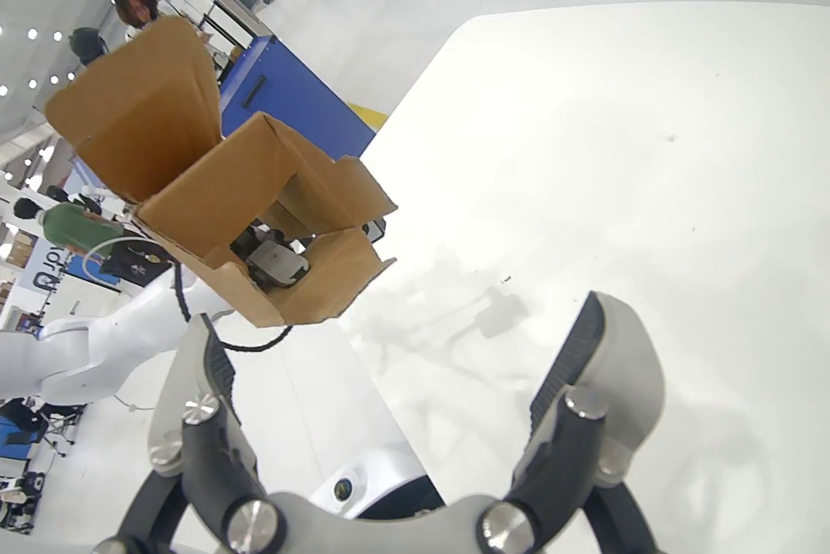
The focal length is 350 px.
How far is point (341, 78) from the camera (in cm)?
313.1
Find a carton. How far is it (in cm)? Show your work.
Pixel: (143, 119)
Edges: (95, 61), (361, 290)
Apparent span = √((361 − 95)² + (290 − 61)²) = 351 px
True span ≈ 15.4 cm
Distance from the camera = focal length × true span ÷ apparent span = 350 × 15.4 ÷ 351 = 15.4 cm
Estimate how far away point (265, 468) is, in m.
1.662
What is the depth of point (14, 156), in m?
4.666
